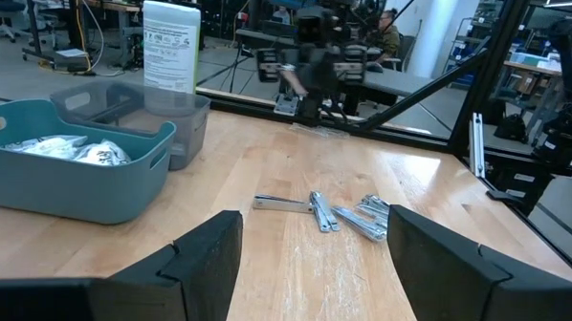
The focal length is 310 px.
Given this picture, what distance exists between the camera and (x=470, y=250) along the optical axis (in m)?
0.071

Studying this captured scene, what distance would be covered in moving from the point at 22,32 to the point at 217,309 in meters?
5.807

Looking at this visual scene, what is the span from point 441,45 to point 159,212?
16.436ft

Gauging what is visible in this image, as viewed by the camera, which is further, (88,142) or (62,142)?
(88,142)

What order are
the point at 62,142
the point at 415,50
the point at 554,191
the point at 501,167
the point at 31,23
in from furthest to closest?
the point at 415,50
the point at 31,23
the point at 554,191
the point at 501,167
the point at 62,142

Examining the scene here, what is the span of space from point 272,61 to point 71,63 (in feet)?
13.152

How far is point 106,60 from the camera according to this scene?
3.906 metres

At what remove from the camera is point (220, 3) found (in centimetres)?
432.1

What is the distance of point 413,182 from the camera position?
55.0 cm

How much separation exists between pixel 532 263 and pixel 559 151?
0.474m

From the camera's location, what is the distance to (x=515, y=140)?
3.585m

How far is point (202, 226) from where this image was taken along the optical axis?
0.281 feet

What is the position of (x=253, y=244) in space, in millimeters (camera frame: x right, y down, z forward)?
(-36, 91, 337)

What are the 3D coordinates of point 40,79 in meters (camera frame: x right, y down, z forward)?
(-2.597, -0.855, 3.244)

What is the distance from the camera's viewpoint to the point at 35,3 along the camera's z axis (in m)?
3.573

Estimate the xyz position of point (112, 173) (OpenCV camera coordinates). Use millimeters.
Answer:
(-161, 12, 286)

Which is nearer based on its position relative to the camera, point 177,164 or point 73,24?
point 177,164

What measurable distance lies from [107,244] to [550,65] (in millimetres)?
4539

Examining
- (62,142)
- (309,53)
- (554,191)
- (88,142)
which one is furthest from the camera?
(554,191)

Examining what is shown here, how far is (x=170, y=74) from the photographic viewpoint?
2.000 ft

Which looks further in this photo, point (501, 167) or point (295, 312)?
point (501, 167)

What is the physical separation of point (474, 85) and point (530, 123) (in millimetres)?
3839

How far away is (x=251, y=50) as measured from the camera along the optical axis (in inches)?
53.65
